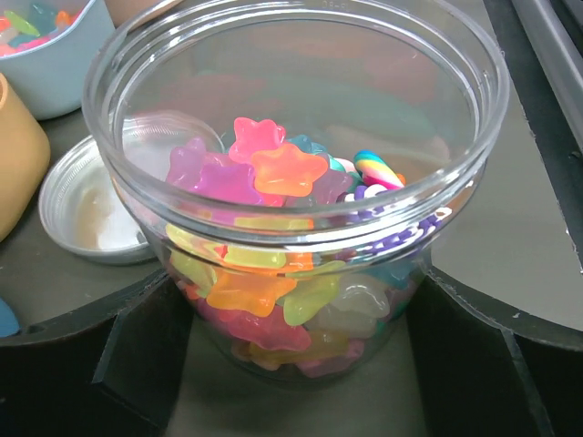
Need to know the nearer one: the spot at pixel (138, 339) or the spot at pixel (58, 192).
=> The spot at pixel (138, 339)
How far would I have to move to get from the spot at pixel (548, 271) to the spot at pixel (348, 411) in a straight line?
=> 105 mm
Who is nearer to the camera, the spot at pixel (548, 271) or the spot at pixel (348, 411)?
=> The spot at pixel (348, 411)
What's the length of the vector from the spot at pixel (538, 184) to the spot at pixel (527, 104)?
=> 69 mm
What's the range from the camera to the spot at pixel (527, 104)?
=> 217 mm
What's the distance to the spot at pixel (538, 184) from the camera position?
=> 178 mm
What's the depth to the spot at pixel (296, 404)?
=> 123 mm
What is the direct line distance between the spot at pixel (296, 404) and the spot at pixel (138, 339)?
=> 61 mm
